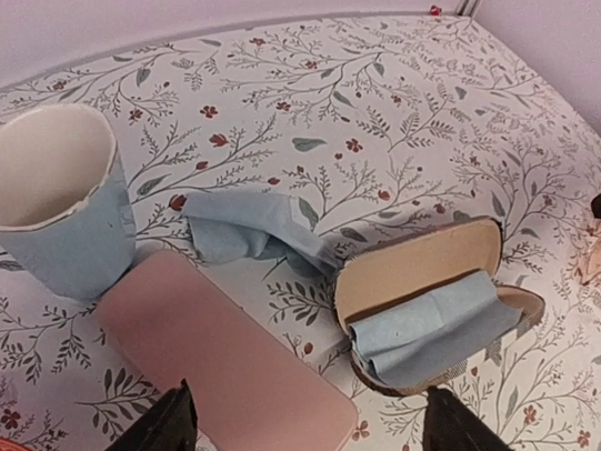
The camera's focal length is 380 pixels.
the depth at point (317, 170), in millimetres?
327 mm
Which is at less depth: point (159, 244) or point (4, 88)?
Point (159, 244)
Would you say point (518, 4) or point (157, 52) is farther from the camera?
Point (518, 4)
At what distance from the camera does point (584, 204) appear, in millimetres?
391 mm
Range to point (370, 440), in millimetres?
215 mm
Please determine how far apart point (159, 244) and point (370, 440) are. Measure in millimetres.
198 mm
Quick check: how far is point (4, 88) from point (584, 204), in millimetres?
720 mm
